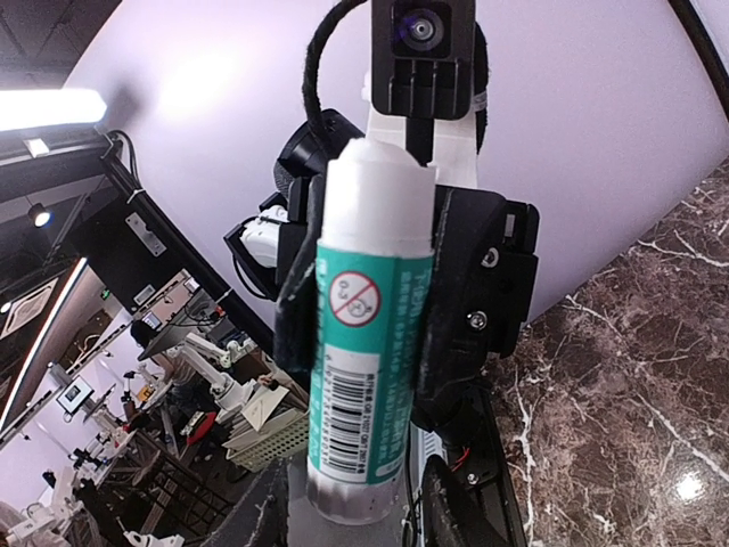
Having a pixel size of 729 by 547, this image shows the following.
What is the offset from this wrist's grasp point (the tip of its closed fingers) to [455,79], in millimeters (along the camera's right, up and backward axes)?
(34, 117, -24)

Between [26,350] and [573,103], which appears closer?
[573,103]

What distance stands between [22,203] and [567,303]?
12.341 ft

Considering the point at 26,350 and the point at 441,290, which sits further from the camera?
the point at 26,350

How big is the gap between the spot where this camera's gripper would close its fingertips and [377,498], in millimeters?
13

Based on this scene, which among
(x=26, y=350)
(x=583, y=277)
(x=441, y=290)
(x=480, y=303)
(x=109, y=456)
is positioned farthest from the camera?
(x=26, y=350)

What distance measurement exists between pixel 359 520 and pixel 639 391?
43.0cm

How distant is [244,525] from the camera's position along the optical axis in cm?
6.2

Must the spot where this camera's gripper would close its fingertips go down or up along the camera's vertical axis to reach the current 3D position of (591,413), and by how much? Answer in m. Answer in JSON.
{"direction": "down", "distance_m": 0.113}

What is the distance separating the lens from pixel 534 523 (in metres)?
0.325

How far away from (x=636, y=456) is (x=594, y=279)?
1.112 ft

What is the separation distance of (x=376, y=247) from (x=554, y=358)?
53.9 cm

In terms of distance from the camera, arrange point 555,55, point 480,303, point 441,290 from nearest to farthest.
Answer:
point 441,290 < point 480,303 < point 555,55

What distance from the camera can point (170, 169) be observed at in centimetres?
62.1

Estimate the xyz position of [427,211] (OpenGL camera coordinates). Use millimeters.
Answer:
(13, 11, -70)

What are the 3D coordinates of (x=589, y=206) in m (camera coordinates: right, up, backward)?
(0.398, 0.114, -0.573)

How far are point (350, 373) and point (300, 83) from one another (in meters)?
0.581

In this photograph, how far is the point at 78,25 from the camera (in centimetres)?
201.2

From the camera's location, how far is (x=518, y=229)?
141 millimetres

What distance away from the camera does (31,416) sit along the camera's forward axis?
2.421 meters

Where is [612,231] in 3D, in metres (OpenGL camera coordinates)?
(0.453, 0.074, -0.580)

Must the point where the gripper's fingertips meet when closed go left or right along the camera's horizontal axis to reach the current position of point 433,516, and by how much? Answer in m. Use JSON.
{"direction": "right", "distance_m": 0.018}

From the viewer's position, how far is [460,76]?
117mm

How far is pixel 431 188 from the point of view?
6.9cm

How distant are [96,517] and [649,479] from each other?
0.956 meters

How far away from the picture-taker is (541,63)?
507 mm
